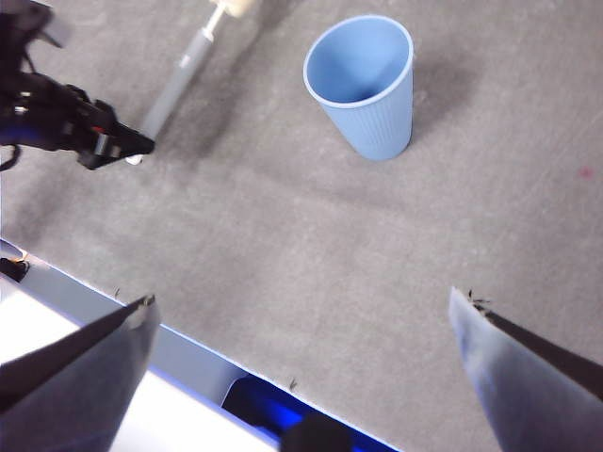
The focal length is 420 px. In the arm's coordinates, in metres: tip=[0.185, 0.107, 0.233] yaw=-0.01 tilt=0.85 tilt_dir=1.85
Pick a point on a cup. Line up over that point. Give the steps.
Cup: at (359, 65)
Where the gripper would land: (395, 375)
Offset right in the picture ≈ -0.003 m
Offset up in the picture ≈ 0.245 m
Picture right, in the arm's axes = (cos(yaw), sin(yaw)) = (cos(-0.01), sin(-0.01)) = (1.000, -0.010)
Picture up, in the arm's axes = (-sin(yaw), cos(yaw)) = (0.010, 1.000)
Move = offset right * picture right + offset up * picture up = -0.003 * (1.000, -0.010) + 0.245 * (0.010, 1.000) = (-0.001, 0.245) m
New position = tip + move = (0.185, 0.107) + (-0.001, 0.245) = (0.184, 0.352) m
Length of the move = sqrt((-0.001)^2 + 0.245^2) = 0.245 m
Lined up before the move (within 0.02 m)? 0.245 >= 0.02, so no
